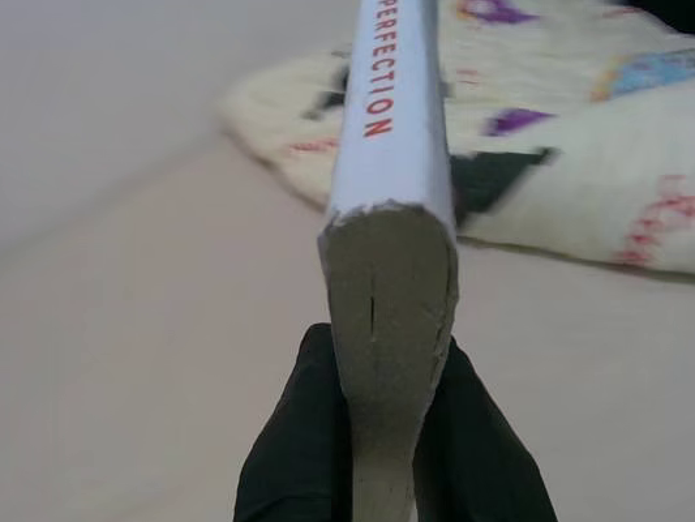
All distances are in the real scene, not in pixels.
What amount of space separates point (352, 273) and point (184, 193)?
0.806 meters

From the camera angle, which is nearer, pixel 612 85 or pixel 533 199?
pixel 533 199

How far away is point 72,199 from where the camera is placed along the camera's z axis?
0.859 metres

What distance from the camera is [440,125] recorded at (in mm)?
79

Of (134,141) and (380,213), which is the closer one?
(380,213)

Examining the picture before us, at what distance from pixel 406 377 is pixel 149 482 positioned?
0.453m

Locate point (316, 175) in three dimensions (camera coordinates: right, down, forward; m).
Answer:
(-0.042, -0.111, 0.700)

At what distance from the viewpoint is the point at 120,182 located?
0.885 meters

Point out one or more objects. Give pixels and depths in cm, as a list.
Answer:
- book (391,161): 6.7 cm

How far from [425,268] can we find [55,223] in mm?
933

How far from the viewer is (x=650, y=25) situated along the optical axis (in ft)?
2.726

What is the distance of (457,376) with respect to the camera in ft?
0.254

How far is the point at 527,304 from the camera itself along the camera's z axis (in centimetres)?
48.9

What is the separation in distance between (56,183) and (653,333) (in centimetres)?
83.9

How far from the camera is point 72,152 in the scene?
83.2cm

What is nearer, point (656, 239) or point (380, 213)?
point (380, 213)

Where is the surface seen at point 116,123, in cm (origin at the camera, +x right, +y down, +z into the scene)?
(-36.8, -21.9, 84.5)

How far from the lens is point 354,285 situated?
0.213 feet
